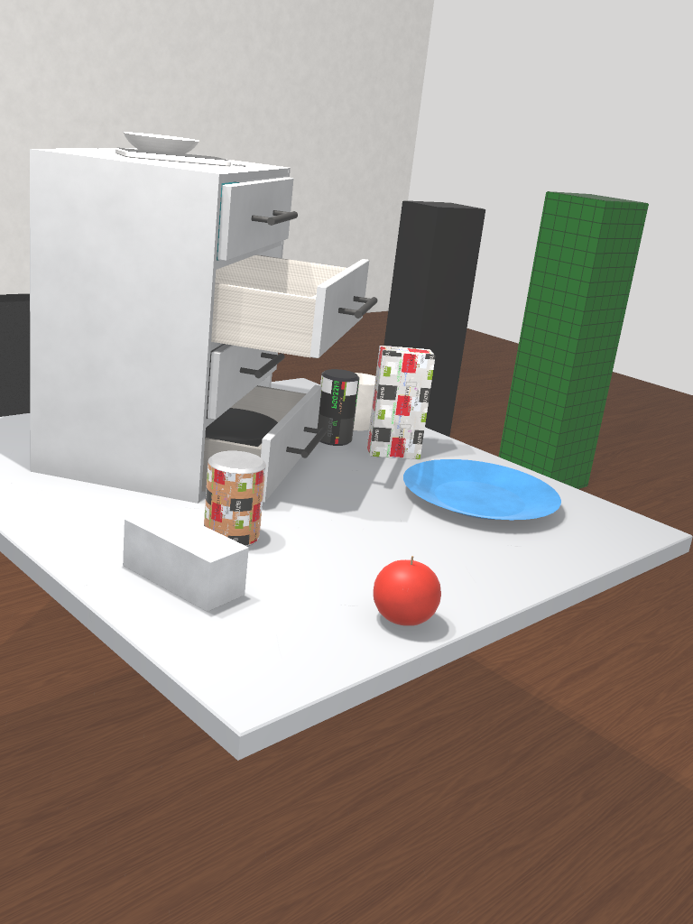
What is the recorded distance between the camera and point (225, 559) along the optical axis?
41.25 inches

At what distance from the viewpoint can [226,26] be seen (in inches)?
203.05

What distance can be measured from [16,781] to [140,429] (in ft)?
2.985

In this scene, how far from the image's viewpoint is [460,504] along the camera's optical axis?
1.430 m

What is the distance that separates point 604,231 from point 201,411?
237.6 cm

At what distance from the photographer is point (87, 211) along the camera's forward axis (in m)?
1.229

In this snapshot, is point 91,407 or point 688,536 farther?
point 688,536

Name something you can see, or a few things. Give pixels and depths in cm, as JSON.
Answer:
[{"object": "can", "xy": [337, 406], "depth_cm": 160.6}, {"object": "plate", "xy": [482, 489], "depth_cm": 150.3}]

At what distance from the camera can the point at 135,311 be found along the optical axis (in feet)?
4.132

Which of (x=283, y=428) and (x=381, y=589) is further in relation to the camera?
(x=283, y=428)

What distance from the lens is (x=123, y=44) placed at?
15.627 feet

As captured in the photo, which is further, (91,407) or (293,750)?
(293,750)

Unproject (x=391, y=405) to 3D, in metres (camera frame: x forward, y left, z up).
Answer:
(1.574, -0.075, 0.095)

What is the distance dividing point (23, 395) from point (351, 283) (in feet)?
5.288

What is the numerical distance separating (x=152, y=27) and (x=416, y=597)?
15.199ft

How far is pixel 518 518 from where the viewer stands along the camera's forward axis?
137.0 cm

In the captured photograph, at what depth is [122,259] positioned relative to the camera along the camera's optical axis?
1.240 metres

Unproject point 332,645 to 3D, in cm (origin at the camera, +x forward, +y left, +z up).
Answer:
(101.4, 1.5, -19.9)
